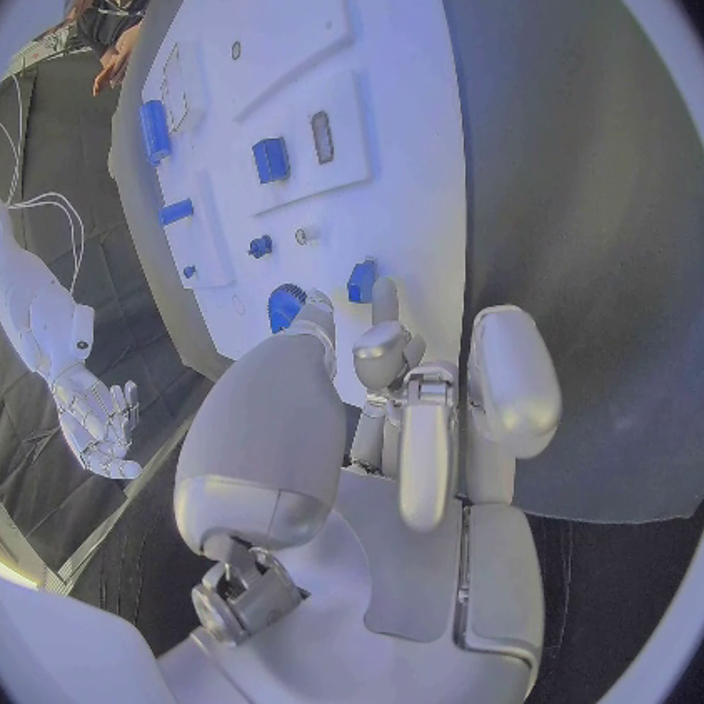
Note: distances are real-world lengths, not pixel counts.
Any idea how far the spot at pixel 401,167 is from the spot at pixel 157,506? 1.222 m
Compared with the spot at pixel 499,296, is the spot at pixel 487,174 closer to the camera? (Y/N) Y
please estimate depth for the blue gear located at 286,306 0.195 m
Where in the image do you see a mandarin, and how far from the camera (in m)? I don't see a mandarin.
